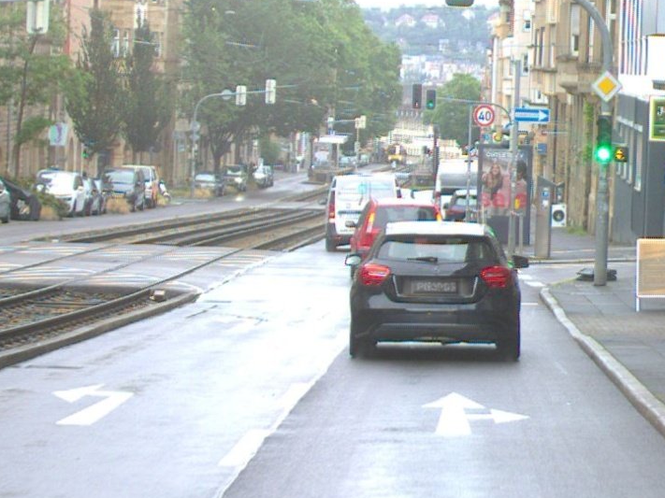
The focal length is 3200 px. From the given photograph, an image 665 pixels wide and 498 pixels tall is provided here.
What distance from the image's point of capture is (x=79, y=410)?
2256 cm

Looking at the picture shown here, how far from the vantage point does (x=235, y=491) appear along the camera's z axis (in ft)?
54.4

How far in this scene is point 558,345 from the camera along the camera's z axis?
32.2 meters

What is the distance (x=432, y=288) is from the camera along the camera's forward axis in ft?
106

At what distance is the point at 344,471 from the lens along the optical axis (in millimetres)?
18001

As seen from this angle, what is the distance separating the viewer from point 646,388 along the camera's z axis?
2638 cm

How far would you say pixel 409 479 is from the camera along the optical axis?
1726 cm

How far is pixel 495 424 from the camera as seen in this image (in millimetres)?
22159

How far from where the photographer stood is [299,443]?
2045 centimetres
